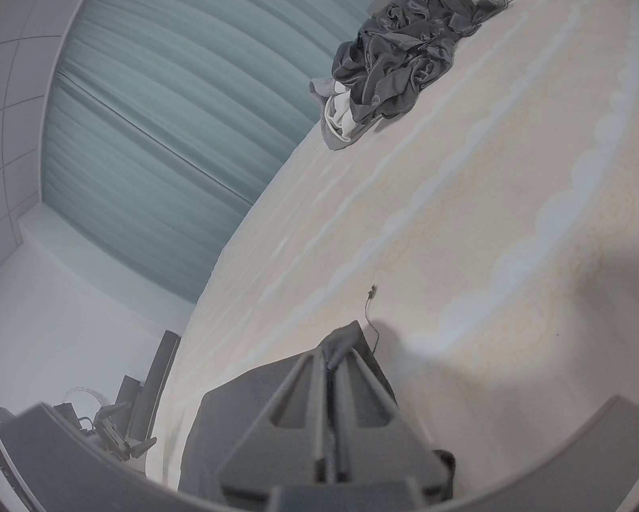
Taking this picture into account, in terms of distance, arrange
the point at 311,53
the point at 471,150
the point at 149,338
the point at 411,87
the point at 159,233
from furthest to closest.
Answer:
1. the point at 149,338
2. the point at 159,233
3. the point at 311,53
4. the point at 411,87
5. the point at 471,150

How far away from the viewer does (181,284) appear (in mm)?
2149

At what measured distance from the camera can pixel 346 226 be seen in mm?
187

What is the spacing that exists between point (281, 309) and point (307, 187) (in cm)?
24.3

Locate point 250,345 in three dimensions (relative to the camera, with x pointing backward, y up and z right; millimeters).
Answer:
(-230, -106, -81)

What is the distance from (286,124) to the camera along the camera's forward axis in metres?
1.249

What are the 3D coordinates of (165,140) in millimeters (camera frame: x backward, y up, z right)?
(-1207, 852, -1180)

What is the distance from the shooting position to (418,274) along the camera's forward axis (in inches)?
4.00

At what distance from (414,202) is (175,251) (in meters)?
2.313

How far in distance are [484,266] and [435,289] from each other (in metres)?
0.025

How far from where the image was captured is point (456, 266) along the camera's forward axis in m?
0.086

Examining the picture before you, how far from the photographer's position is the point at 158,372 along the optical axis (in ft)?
5.414

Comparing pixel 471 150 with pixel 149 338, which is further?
pixel 149 338

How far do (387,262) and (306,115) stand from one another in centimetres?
145.2

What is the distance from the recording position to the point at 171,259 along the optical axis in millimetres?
1914

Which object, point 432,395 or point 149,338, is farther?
point 149,338

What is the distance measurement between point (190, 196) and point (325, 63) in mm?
1439

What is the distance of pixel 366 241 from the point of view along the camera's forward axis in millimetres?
152

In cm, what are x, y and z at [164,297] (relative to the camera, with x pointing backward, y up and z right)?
(-213.0, -52.1, -185.6)

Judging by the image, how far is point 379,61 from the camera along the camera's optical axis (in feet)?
0.589

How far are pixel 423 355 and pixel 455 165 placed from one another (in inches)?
4.45

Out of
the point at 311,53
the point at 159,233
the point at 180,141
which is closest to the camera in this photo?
the point at 311,53

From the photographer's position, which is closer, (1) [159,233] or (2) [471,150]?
(2) [471,150]
